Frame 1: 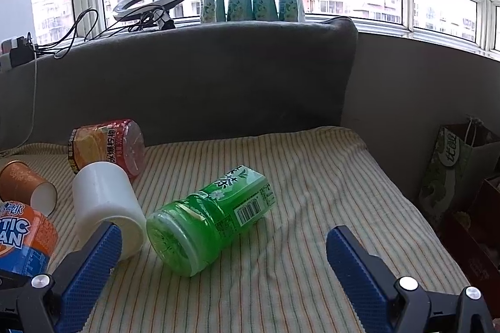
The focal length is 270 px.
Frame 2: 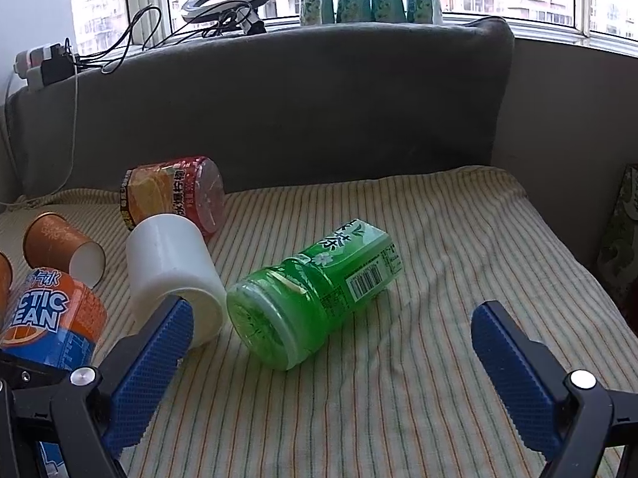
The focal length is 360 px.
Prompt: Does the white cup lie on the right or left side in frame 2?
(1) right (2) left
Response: 2

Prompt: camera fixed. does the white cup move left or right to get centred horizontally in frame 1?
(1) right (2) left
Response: 1

